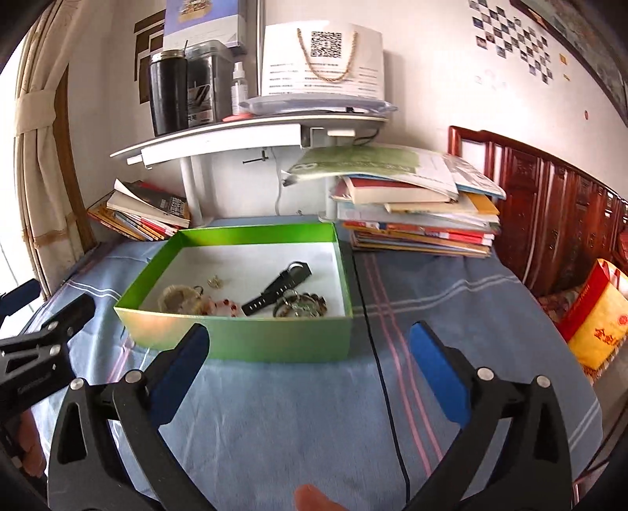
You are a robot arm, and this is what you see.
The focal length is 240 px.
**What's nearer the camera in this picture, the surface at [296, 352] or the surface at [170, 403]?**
Of the surface at [296, 352] and the surface at [170, 403], the camera is closer to the surface at [170, 403].

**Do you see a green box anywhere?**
yes

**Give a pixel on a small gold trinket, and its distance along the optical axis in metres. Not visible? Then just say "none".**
[215, 280], 0.36m

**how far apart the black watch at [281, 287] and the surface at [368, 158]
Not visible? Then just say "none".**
The straight-line distance between the black watch at [281, 287] and the surface at [368, 158] is 0.24m.

